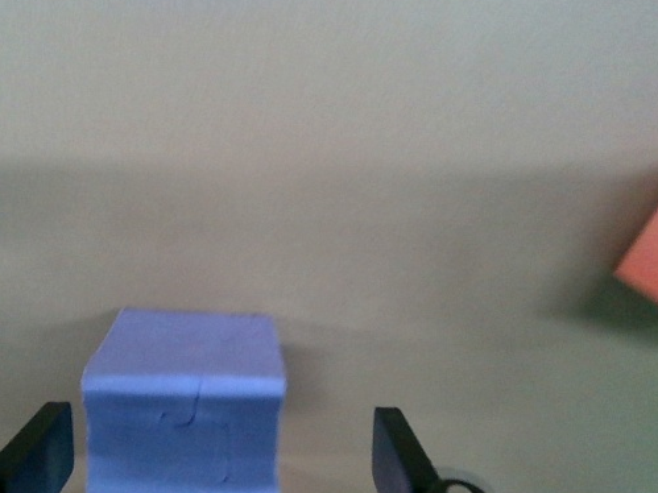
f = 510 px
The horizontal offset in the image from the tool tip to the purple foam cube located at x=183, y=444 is 1.2 centimetres to the left.
